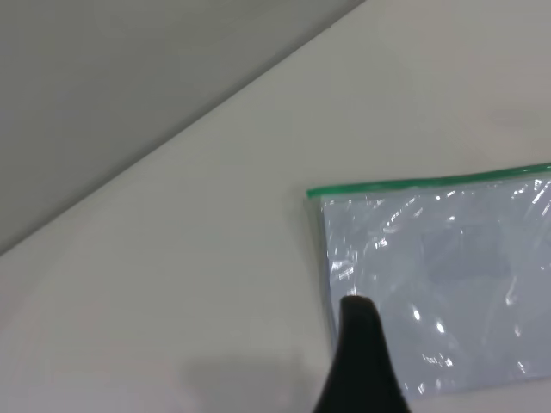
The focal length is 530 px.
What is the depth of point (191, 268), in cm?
58.3
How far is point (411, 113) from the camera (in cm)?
64.8
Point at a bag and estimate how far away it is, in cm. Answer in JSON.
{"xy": [439, 276], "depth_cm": 58.7}
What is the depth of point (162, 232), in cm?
59.5
